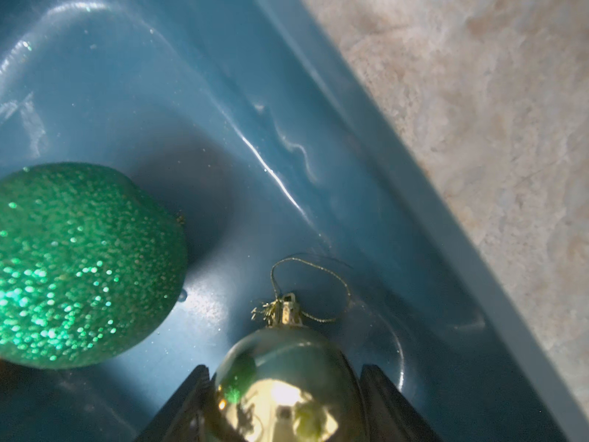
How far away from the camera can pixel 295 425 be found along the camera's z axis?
0.067 meters

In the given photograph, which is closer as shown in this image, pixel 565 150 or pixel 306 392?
pixel 306 392

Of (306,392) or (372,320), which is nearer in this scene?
(306,392)

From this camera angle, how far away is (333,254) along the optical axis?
11.2cm

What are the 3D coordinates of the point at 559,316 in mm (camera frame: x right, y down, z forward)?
(126, 42, 121)

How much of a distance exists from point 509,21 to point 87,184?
163mm

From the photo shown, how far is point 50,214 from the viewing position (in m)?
0.061

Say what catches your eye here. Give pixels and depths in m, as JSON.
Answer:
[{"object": "pale gold bauble", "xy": [282, 393], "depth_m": 0.070}]

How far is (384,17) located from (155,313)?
135mm

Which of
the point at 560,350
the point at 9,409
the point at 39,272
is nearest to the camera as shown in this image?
the point at 39,272

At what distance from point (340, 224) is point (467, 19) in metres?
0.091

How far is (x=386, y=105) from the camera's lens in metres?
0.109

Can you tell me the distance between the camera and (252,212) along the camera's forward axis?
109 millimetres

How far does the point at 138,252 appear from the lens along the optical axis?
0.230 ft

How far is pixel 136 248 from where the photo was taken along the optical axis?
7.0 centimetres

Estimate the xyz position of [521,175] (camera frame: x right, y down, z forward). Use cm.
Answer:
(9.9, -1.8, 11.4)

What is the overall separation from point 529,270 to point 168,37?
0.601ft

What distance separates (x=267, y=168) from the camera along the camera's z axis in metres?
0.107
